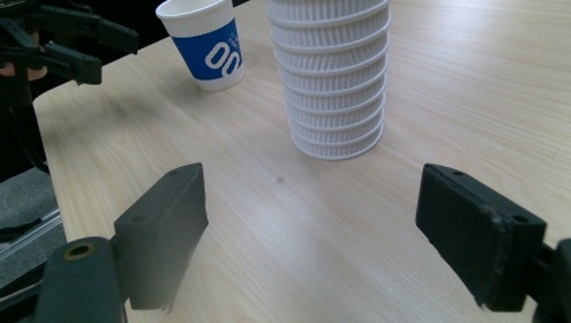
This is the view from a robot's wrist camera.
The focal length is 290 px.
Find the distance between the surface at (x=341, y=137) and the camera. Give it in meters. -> 0.212 meters from the camera.
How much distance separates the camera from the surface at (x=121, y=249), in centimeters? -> Looks like 6.8 centimeters.
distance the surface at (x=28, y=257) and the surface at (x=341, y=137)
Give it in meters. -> roughly 1.406 meters
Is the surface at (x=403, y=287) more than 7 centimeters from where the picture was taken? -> yes
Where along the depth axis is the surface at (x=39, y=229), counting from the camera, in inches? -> That's 45.9 inches.
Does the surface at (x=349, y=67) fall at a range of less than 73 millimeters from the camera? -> no
